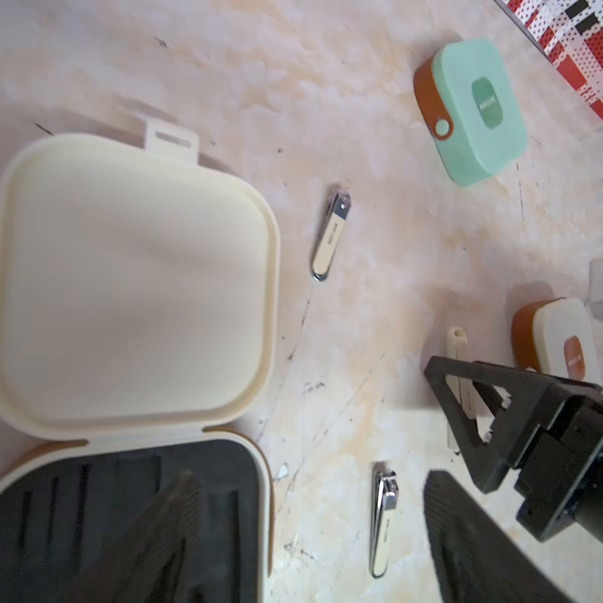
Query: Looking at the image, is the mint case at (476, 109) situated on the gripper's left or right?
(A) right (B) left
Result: (A) right
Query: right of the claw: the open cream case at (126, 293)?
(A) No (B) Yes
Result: (A) No
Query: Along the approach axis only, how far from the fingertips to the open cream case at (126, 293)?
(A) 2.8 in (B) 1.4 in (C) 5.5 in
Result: (A) 2.8 in
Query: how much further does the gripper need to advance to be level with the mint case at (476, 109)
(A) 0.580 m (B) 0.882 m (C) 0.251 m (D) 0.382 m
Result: (C) 0.251 m
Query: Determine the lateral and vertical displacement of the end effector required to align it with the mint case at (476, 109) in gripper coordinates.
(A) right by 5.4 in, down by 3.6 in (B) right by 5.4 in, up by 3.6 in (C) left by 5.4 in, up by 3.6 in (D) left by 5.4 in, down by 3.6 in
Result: (B) right by 5.4 in, up by 3.6 in
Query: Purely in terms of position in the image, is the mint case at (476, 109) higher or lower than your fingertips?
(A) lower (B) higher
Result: (B) higher
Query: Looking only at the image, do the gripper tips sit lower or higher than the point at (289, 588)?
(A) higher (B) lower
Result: (A) higher
